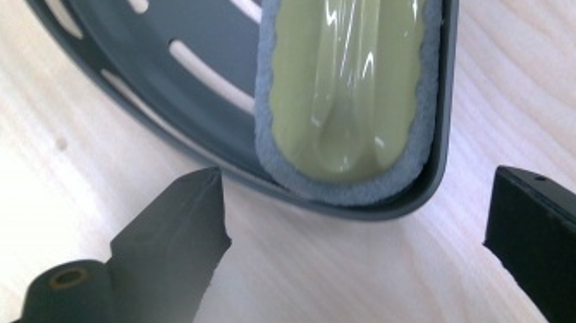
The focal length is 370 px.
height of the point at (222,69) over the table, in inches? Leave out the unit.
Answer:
0.0
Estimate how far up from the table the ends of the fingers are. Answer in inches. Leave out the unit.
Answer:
3.1
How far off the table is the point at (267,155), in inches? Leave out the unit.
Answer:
1.1
